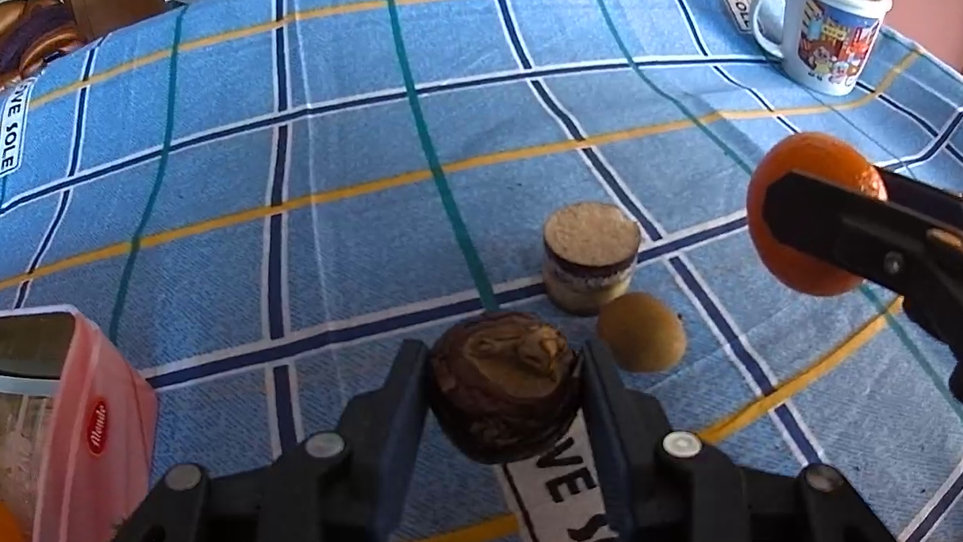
Input: The dark brown wrinkled fruit seen at (501, 370) is how far from the camera in centimetres?
Output: 10.3 centimeters
Input: Across, is the small jar seen at (589, 237) bigger than 1.5 centimeters?
Output: Yes
Input: closer to camera: the small jar seen at (589, 237) or the printed mug seen at (836, 12)?
Output: The small jar
Input: Measure the dark brown wrinkled fruit seen at (501, 370) to the small jar seen at (589, 237), straight line. In centimetres, please.
Output: 6.9 centimeters
